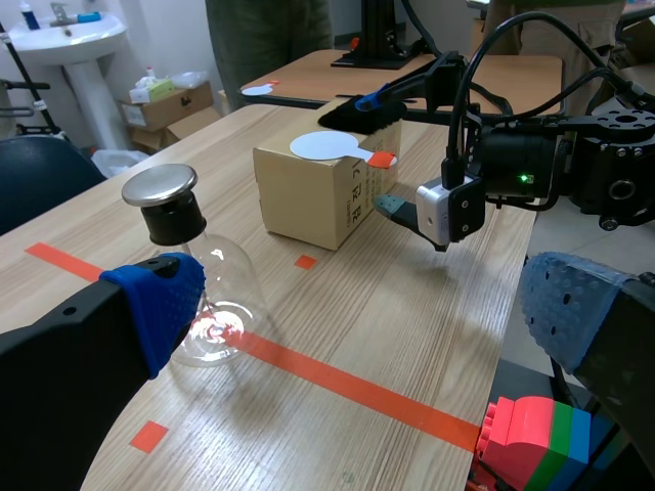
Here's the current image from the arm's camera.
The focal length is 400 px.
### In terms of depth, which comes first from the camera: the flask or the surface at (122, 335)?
The flask and the surface at (122, 335) differ in depth, and the closer of them is the surface at (122, 335).

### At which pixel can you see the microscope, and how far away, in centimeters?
I don't see any microscope in this image.

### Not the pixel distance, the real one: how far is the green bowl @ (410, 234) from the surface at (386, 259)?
This image doesn't seem to have a green bowl in it.

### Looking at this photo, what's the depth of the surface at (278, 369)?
The camera is separated from the surface at (278, 369) by 32.8 cm.

